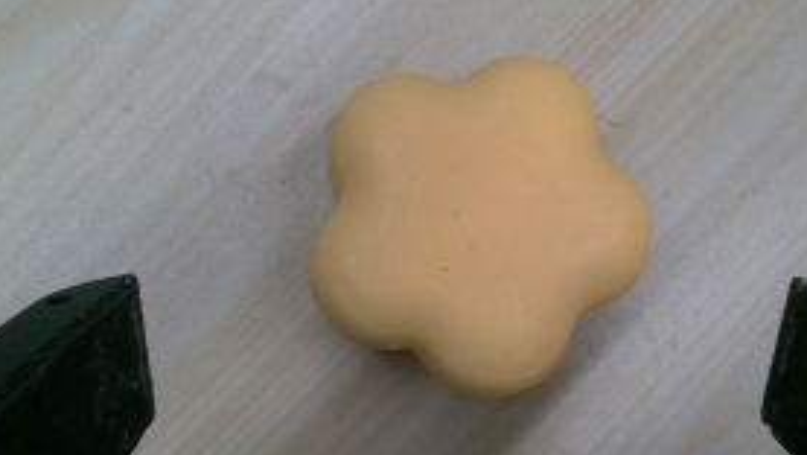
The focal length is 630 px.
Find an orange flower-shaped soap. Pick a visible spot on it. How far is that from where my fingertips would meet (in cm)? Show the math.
Where the fingertips would meet: at (470, 309), depth ≈ 11.2 cm
Orange flower-shaped soap: at (485, 240), depth ≈ 11.1 cm
Ahead = object depth − fingertip depth = 11.1 − 11.2 = -0.1 cm
Right of the fingertips ≈ 0.3 cm
Down from the fingertips ≈ -1.2 cm
Distance = √(ahead² + right² + down²) = √((-0.1)² + 0.3² + (-1.2)²) = 1.2 cm
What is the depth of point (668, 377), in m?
0.147
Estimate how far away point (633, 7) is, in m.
0.153
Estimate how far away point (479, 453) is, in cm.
14.3
